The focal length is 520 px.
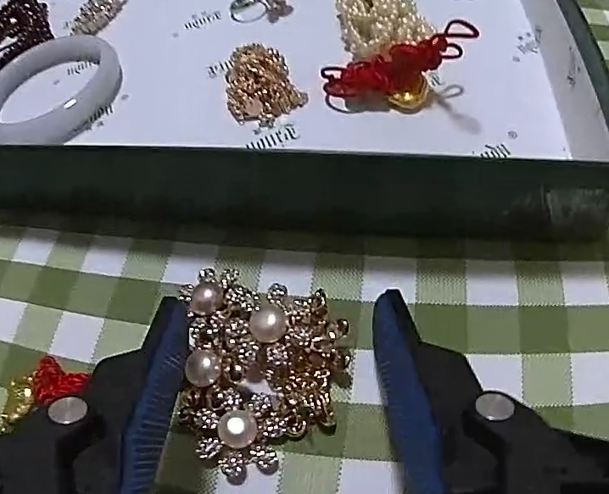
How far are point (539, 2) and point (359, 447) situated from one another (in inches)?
7.34

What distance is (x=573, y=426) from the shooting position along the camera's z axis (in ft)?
0.374

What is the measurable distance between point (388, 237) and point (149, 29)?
0.160 meters

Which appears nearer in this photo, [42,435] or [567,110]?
[42,435]

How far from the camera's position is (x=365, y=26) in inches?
7.56

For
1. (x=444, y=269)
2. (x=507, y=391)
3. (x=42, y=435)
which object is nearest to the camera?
(x=42, y=435)

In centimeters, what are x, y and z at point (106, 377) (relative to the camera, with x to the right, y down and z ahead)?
(-3.5, 2.4, 8.7)

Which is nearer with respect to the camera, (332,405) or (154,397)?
(154,397)

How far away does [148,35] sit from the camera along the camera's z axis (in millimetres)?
223

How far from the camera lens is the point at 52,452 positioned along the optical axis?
0.066 m

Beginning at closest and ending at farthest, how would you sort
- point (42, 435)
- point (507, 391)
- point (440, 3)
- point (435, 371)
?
point (42, 435) → point (435, 371) → point (507, 391) → point (440, 3)

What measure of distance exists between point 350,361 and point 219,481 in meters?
0.045

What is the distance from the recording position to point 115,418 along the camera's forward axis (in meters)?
0.077

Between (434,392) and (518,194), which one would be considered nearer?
(434,392)

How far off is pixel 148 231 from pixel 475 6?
0.571ft

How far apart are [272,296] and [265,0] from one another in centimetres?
15.5

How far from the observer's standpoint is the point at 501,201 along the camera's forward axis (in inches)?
5.08

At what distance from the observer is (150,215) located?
0.159 meters

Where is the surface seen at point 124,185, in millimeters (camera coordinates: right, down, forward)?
(-53, -17, 145)

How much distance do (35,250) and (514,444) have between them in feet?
0.507

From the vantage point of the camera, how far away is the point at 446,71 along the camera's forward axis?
187 mm

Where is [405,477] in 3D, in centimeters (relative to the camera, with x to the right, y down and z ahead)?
(2.4, 5.5, 11.4)

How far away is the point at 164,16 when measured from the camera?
231 mm
